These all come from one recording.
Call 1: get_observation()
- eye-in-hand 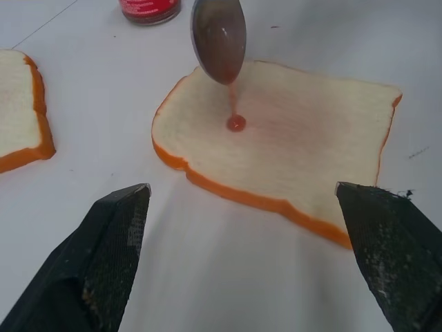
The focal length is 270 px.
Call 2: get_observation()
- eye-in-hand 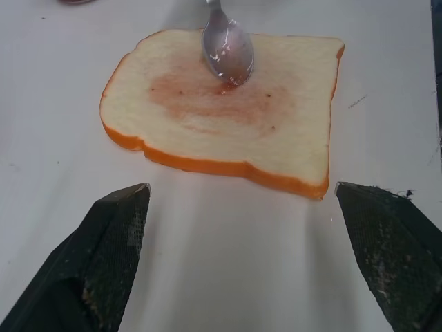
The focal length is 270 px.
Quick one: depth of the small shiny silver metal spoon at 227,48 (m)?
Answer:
0.162 meters
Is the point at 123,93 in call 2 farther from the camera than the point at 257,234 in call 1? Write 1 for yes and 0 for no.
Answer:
1
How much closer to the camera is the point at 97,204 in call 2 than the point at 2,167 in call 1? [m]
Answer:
0.090 meters
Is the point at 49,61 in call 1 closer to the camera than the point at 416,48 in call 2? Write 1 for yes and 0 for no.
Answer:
0
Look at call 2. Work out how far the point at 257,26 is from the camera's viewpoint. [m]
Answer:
0.199 meters
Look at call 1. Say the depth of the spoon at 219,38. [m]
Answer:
0.126 meters
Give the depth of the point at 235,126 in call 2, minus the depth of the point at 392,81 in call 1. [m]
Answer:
-0.041 meters
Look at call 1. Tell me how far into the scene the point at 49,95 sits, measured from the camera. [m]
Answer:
0.210 meters
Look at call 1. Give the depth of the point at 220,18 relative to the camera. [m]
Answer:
0.123 meters
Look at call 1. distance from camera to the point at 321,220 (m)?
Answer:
0.126 meters
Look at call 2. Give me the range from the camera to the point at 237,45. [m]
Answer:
0.162 meters
